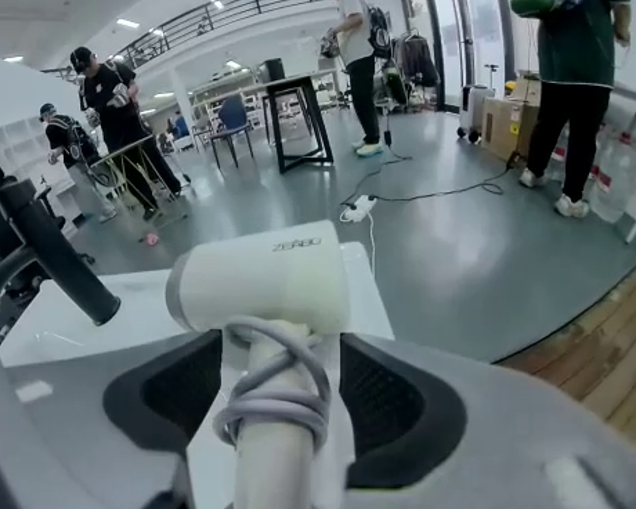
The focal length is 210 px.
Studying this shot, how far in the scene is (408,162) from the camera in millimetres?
1442

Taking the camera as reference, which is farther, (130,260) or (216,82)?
(216,82)

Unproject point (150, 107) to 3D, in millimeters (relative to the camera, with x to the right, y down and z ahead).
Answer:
(-4177, -3727, 3430)

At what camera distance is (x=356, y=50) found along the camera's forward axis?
1127 millimetres

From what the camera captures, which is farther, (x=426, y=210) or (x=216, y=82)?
(x=216, y=82)

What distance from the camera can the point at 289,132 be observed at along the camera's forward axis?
3.08 meters

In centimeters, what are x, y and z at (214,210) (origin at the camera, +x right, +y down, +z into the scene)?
(-71.3, -29.8, 130.7)

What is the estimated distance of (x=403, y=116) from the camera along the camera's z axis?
2.79 metres

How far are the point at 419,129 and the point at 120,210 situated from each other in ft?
12.35

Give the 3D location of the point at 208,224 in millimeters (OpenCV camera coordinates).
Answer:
(-689, -180, 1182)

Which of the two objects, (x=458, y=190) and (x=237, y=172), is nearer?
(x=458, y=190)

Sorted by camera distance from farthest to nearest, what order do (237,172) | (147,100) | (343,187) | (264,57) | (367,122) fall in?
1. (264,57)
2. (147,100)
3. (237,172)
4. (367,122)
5. (343,187)

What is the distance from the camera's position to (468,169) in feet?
4.09

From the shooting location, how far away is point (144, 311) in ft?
0.53

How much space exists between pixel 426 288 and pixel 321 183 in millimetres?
971

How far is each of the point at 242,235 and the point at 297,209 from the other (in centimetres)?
34.7

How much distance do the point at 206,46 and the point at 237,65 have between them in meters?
1.08

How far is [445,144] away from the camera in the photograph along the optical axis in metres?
1.65

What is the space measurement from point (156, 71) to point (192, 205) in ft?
16.24

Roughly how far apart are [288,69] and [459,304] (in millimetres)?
1615

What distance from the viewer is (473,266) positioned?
0.70m

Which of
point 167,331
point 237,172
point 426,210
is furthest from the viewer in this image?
point 237,172

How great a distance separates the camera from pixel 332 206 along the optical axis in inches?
44.30
